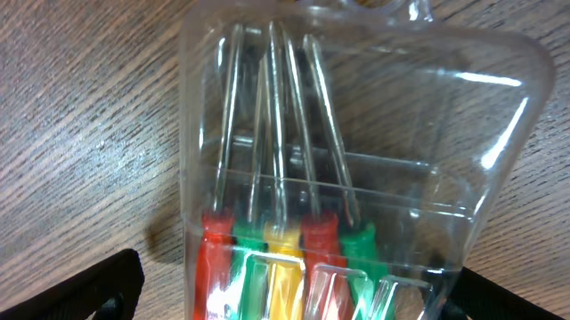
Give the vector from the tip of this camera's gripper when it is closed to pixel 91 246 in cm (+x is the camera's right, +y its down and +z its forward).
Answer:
(-6.8, -0.4, 0.7)

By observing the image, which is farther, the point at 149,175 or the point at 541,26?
the point at 149,175

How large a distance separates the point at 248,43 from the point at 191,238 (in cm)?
6.5

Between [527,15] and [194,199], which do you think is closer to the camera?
[527,15]

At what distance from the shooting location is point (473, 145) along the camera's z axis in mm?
80

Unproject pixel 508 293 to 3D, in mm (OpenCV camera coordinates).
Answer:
(52, 31, 66)

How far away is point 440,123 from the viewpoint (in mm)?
78

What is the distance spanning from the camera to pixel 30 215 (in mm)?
98

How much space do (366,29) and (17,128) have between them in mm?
104

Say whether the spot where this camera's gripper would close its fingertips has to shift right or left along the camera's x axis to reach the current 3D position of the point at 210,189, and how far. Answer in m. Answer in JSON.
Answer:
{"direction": "left", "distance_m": 0.021}

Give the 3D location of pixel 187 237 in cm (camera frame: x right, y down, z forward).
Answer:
(-3.2, 2.7, 9.7)

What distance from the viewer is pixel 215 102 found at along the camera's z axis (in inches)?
3.13

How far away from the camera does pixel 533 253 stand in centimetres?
9.2

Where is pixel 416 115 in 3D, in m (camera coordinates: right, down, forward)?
(0.036, -0.012, 0.077)

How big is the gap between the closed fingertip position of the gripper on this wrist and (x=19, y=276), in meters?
0.102

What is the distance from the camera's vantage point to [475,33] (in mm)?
69

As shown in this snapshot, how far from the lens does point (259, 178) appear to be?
0.084 meters

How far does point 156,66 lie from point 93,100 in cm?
2.2

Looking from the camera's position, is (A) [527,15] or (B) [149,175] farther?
(B) [149,175]

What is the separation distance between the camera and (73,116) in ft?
0.273

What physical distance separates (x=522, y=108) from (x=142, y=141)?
105 mm

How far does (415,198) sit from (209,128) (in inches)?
2.51

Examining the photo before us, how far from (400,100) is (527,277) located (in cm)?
7.8

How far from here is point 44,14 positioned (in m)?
0.073
